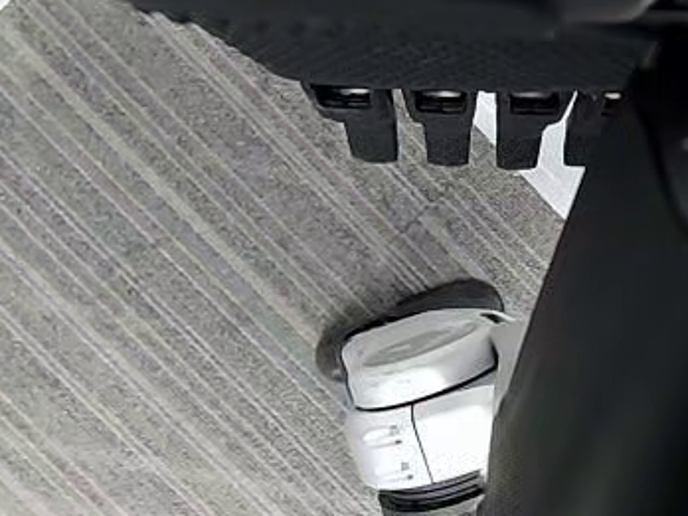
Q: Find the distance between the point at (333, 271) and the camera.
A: About 619 mm.
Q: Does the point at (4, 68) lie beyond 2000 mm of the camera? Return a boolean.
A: false
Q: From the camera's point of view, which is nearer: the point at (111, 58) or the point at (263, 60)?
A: Should be the point at (263, 60).
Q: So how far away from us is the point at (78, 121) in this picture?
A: About 670 mm from the camera.
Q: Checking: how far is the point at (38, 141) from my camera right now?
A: Maybe 678 mm.
